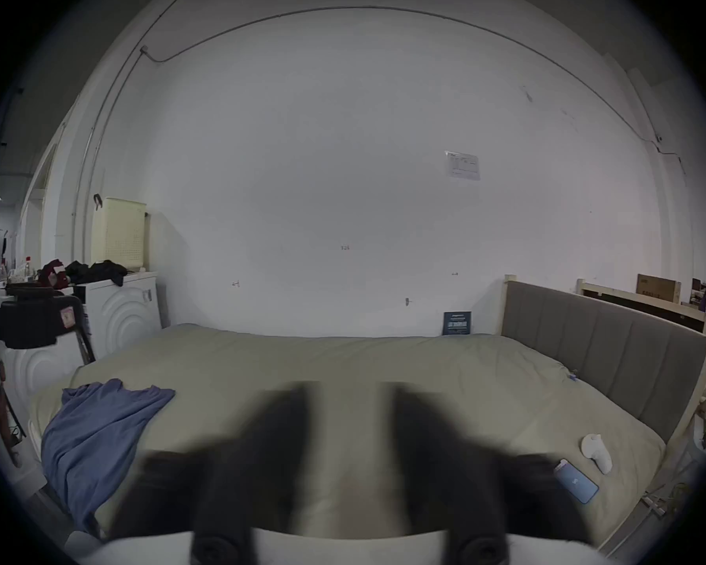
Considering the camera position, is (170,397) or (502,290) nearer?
(170,397)

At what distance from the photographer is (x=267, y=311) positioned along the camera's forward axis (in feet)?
3.903

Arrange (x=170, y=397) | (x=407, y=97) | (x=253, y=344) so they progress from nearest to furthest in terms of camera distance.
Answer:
1. (x=170, y=397)
2. (x=253, y=344)
3. (x=407, y=97)

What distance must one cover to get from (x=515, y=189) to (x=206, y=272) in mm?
1982

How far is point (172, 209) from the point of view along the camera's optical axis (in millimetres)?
1141

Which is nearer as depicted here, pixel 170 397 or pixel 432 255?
pixel 170 397

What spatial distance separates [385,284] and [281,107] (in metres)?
1.255

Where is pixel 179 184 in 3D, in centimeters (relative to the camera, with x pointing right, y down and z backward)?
(-116.8, -66.9, -112.2)

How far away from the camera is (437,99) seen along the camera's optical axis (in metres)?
1.032

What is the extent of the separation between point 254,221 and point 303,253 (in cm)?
34.3

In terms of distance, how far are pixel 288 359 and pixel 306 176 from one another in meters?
0.924

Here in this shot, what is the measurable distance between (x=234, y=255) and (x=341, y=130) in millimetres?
942

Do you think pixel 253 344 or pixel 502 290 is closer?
pixel 253 344

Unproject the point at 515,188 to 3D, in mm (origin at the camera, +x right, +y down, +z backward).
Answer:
(1021, -597, -1084)

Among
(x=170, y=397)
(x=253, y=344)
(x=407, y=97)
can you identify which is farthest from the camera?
(x=407, y=97)

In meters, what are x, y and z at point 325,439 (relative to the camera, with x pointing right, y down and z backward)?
(-0.065, 0.360, -0.430)

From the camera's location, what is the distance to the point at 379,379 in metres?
0.703

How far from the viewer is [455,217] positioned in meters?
1.119

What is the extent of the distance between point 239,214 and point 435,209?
1093 mm

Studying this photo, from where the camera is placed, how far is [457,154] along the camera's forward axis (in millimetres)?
1076

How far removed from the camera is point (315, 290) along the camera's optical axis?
117.3 cm

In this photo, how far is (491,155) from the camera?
1.067m

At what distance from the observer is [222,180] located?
1.120 m
